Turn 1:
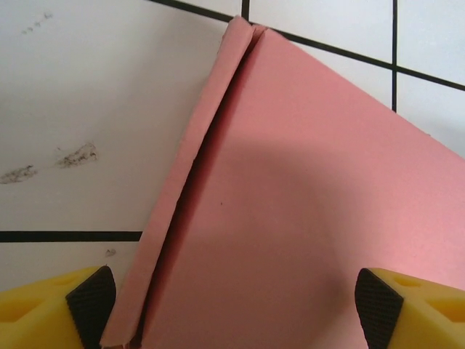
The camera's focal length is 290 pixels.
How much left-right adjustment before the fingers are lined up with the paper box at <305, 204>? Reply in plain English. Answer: Maybe 2.3 centimeters to the right.
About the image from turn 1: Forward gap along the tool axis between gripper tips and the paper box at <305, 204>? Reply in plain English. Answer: Something like 1.2 centimeters.
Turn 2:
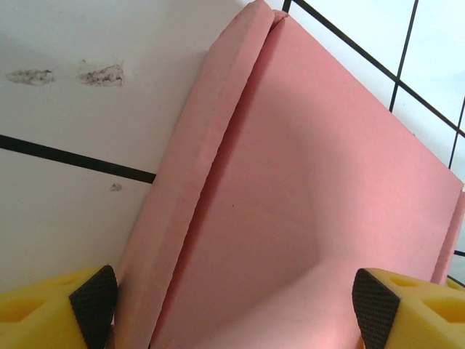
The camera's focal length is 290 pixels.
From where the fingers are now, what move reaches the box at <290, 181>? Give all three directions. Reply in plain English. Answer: The move is 1.8 centimeters to the right, 2.8 centimeters up and 1.5 centimeters forward.
